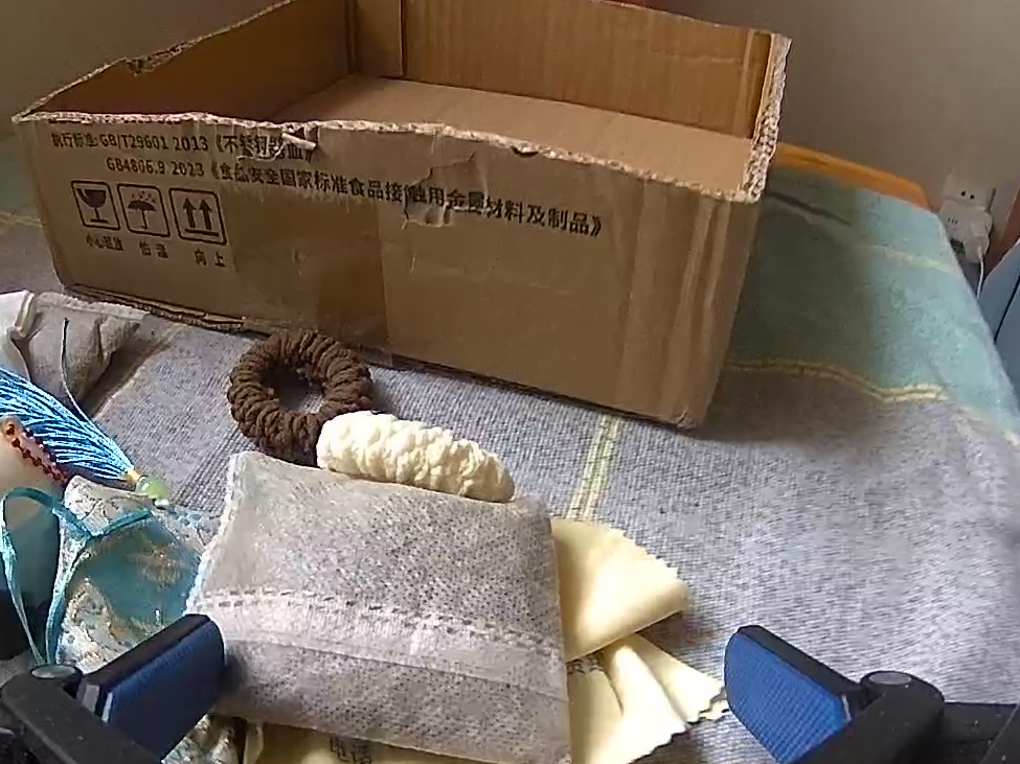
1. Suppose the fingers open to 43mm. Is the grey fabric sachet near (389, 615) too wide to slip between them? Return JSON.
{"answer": true}
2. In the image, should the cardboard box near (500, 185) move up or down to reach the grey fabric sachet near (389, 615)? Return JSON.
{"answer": "down"}
